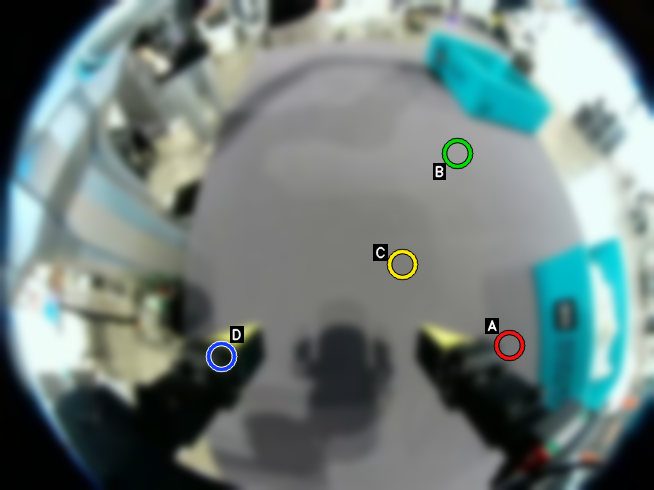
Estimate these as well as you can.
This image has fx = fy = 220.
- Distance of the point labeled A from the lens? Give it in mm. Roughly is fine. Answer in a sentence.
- The point labeled A is at a depth of 258 mm.
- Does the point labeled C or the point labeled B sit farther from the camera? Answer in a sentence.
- Given the point labeled C and the point labeled B, the farther one from the lens is the point labeled B.
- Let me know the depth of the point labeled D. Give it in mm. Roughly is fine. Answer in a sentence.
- From where the picture was taken, the point labeled D is about 66 mm away.
